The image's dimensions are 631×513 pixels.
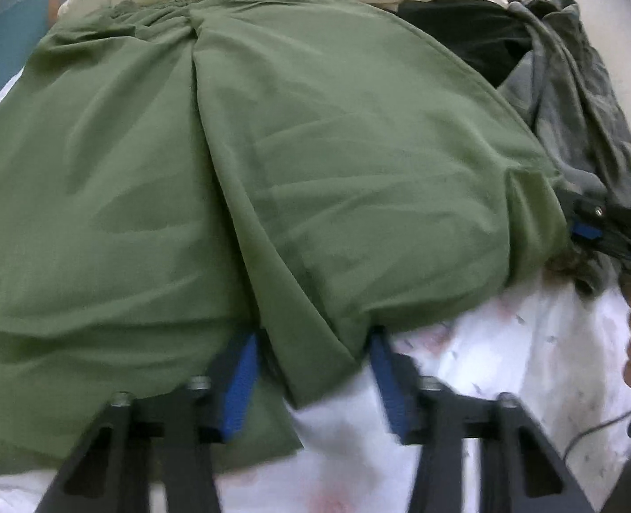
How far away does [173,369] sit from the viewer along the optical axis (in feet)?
0.308

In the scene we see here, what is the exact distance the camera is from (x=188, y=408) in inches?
2.35

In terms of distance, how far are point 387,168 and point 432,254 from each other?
0.046 metres

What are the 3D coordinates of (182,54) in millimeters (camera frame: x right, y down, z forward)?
(-101, -156, 149)

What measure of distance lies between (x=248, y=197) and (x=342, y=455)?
119mm

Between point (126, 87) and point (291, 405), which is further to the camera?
point (126, 87)

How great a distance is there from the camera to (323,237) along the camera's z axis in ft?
0.362

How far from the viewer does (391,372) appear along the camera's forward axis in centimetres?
8.0

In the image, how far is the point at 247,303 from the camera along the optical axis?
0.107 meters

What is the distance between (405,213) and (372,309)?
1.80 inches

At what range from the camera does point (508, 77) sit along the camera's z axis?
0.170 meters

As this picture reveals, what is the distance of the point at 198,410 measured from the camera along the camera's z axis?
0.062 m

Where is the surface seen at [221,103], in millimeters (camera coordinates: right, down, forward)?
(-52, -86, 130)

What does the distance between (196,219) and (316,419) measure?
101 millimetres

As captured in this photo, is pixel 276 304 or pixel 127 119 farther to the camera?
pixel 127 119

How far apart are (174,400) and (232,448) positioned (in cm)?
4.4

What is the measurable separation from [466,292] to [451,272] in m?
0.013

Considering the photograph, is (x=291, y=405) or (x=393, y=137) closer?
(x=291, y=405)

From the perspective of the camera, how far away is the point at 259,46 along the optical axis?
14.9 centimetres

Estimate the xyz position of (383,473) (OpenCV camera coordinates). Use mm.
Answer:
(32, 101, 95)

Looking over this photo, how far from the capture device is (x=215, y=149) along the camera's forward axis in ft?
0.387
